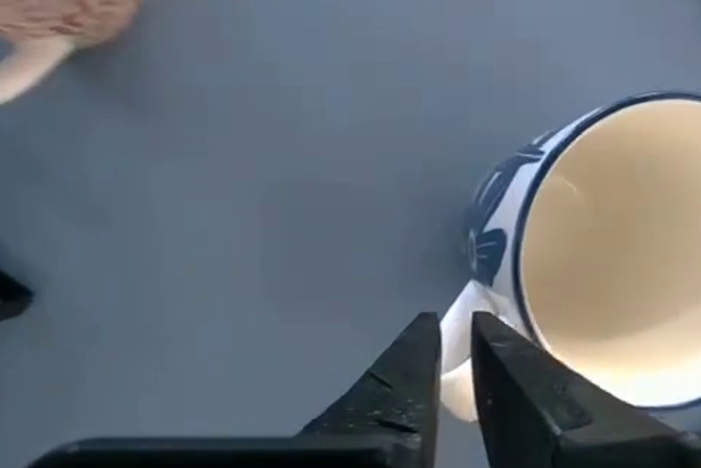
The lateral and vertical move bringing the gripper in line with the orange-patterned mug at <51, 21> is 136 millimetres to the left and 74 millimetres up.
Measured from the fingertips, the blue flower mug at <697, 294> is 101 millimetres away.
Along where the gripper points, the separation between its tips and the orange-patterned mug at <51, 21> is 85 millimetres.
